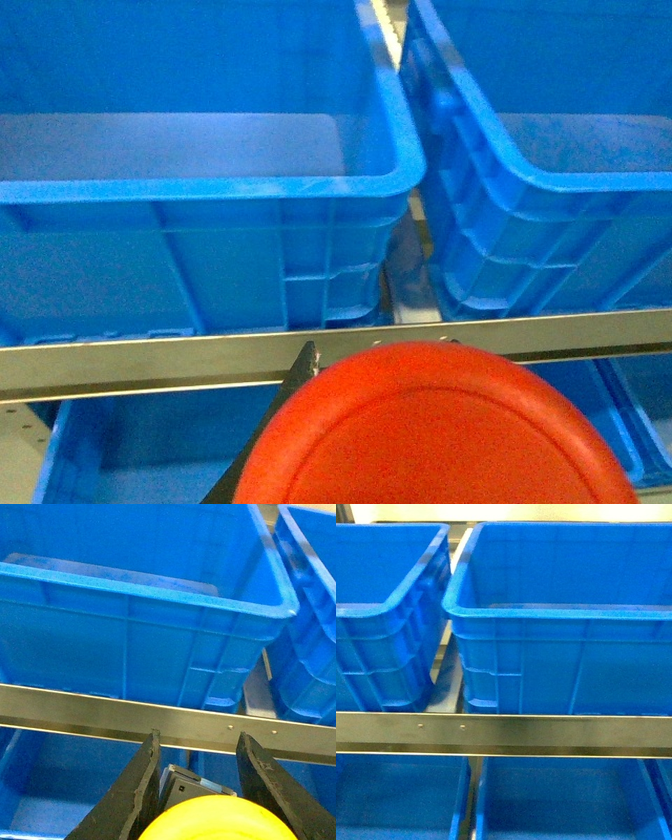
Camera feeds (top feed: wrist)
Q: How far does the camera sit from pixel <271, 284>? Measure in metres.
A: 0.276 metres.
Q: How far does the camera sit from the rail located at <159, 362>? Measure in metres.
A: 0.327 metres.
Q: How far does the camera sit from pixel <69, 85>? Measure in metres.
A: 0.460 metres.
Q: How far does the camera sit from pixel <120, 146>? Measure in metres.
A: 0.464 metres.
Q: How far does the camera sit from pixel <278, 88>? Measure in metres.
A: 0.488 metres.
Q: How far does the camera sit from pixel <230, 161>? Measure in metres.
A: 0.467 metres.
